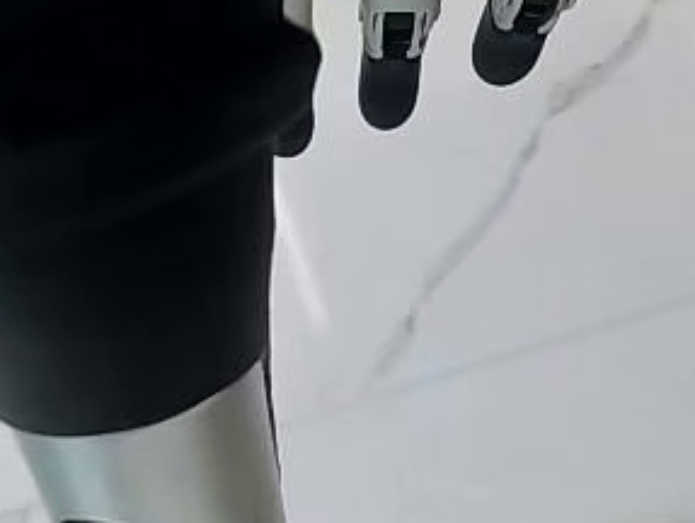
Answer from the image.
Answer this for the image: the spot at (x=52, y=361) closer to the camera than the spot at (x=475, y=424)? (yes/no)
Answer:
Yes
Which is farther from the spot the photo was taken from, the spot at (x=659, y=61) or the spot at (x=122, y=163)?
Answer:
The spot at (x=659, y=61)
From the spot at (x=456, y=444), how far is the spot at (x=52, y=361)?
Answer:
20.6 in
